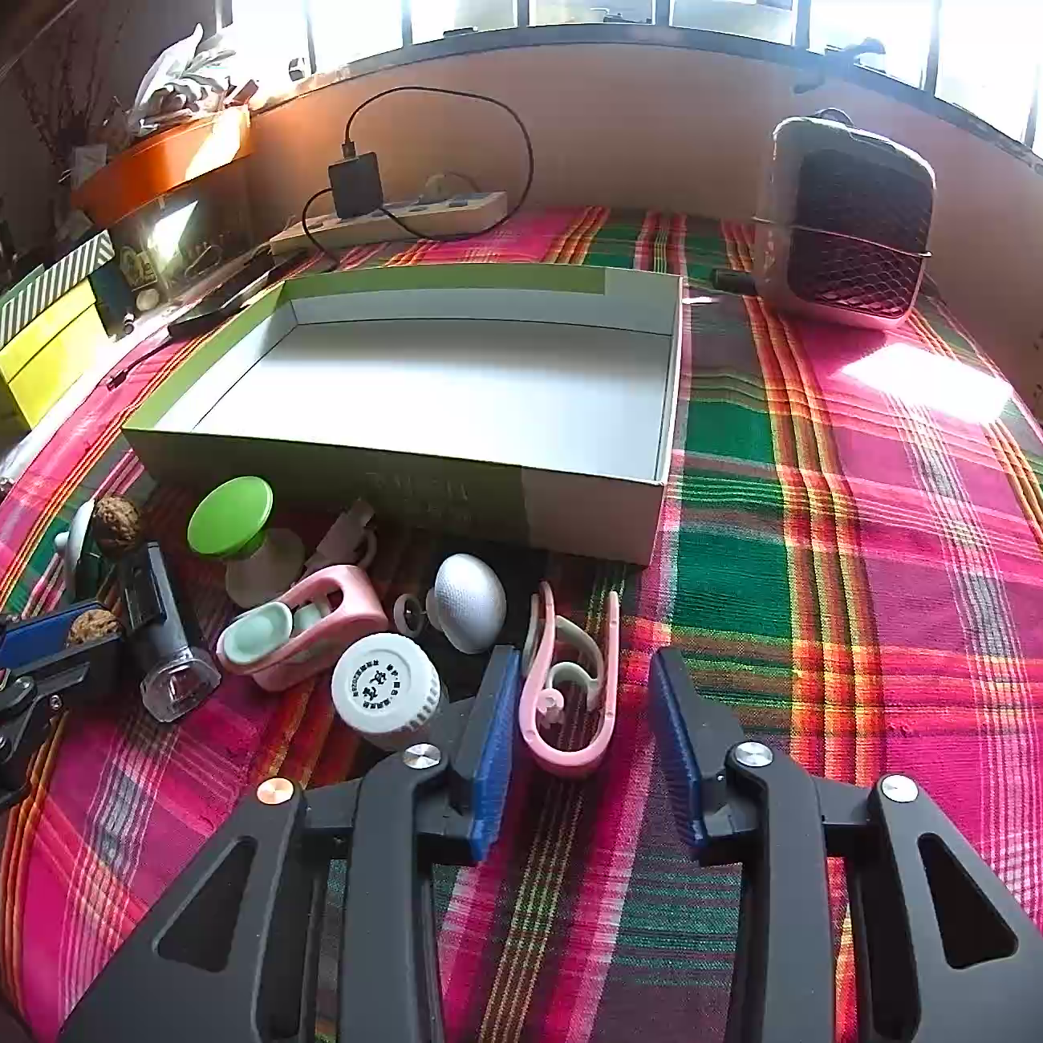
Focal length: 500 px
### Which would a lidar pulse from the camera bounce back from sooner: the power strip or the white round cap seen at (385, 686)?
(1) the power strip
(2) the white round cap
2

### Does the white rounded gadget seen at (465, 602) fall short of being as close to the camera as the power strip?
(1) yes
(2) no
2

